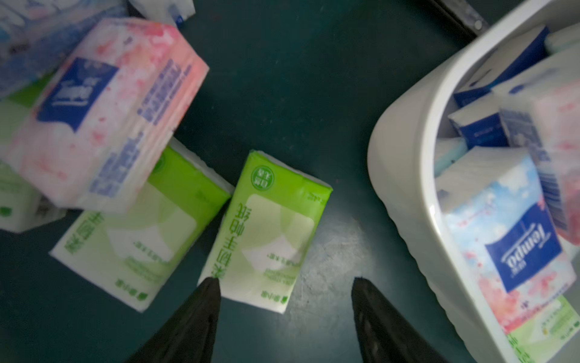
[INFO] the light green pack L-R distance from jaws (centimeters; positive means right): -1
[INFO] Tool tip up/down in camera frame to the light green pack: up
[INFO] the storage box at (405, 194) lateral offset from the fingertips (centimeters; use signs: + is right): +5
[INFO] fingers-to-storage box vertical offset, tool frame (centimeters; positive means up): +4
